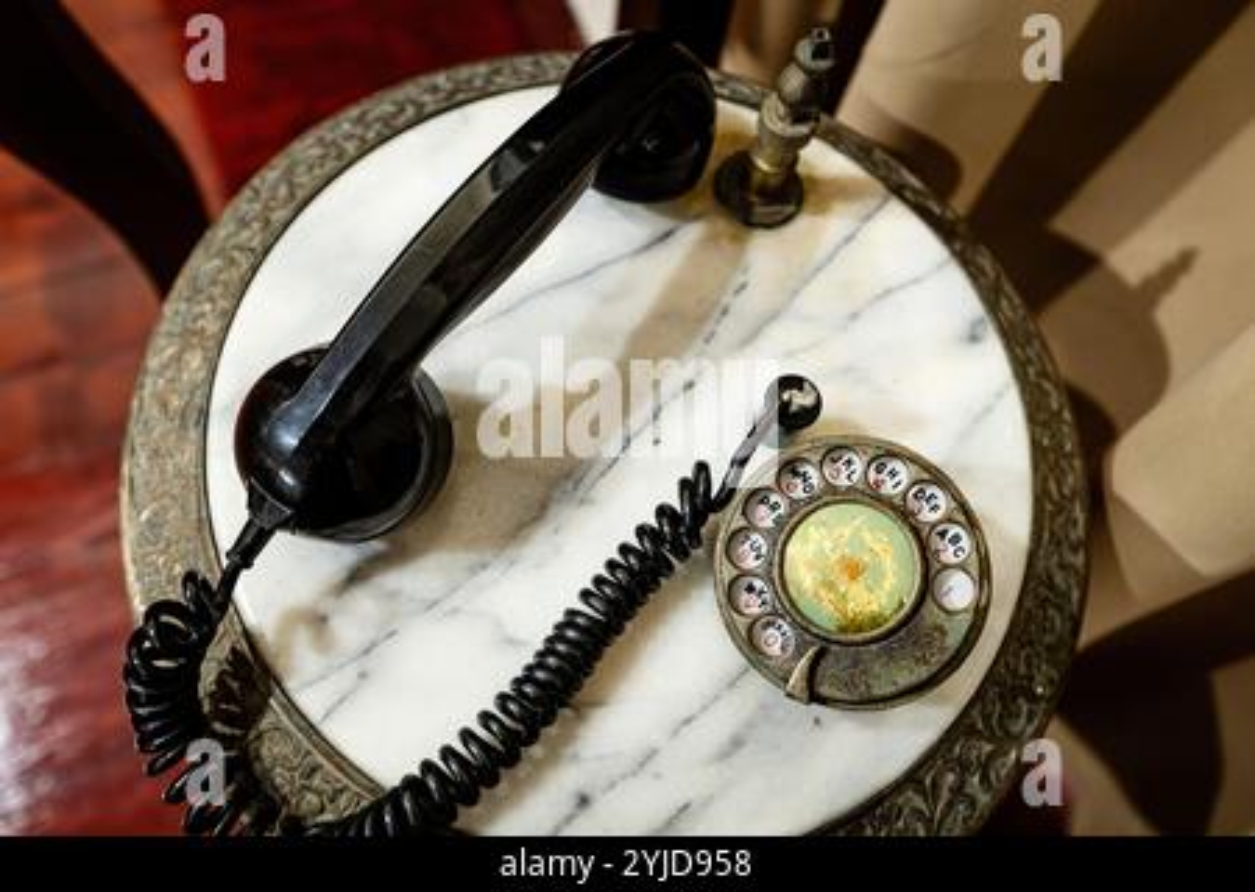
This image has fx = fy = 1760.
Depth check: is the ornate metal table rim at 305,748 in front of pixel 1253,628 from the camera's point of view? Yes
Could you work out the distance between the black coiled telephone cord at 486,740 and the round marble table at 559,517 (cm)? It comes to 8.1 centimetres.
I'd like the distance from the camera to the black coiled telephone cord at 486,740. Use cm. It's about 56.4 centimetres away.
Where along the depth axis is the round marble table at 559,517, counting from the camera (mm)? It's about 599 millimetres away.
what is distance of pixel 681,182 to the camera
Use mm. I'd estimate 626 millimetres.
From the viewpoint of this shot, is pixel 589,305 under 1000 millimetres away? Yes
